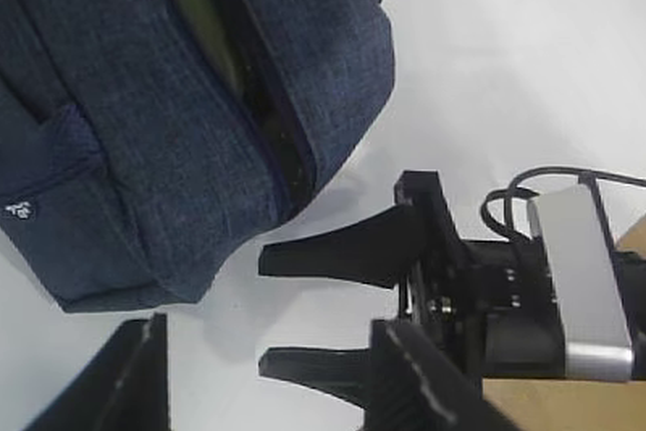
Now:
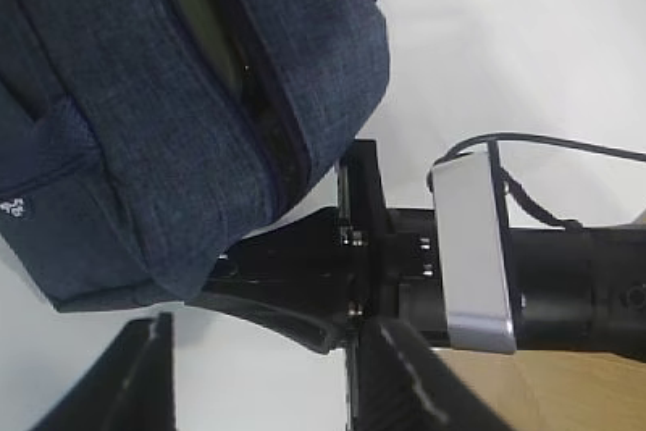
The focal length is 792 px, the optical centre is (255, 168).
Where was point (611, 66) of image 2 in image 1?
[616, 67]
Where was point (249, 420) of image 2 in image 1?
[254, 422]
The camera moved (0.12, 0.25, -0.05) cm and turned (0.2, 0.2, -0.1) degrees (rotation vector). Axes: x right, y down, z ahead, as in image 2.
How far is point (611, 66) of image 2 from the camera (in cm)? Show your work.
Match in image 1: (616, 67)
Lens distortion: small
Without the rotation = (616, 67) rotated by (-0.2, -0.2, 0.1) degrees = (613, 71)
Shift in y = 71 - 66 = 5 px, too small to triangulate
Depth ≈ 56.5 cm
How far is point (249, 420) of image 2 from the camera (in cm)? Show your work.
Match in image 1: (254, 422)
Lens distortion: small
Without the rotation = (254, 422) rotated by (-0.2, -0.2, 0.1) degrees = (251, 425)
Shift in y = 425 - 420 = 5 px, too small to triangulate
Depth ≈ 43.8 cm
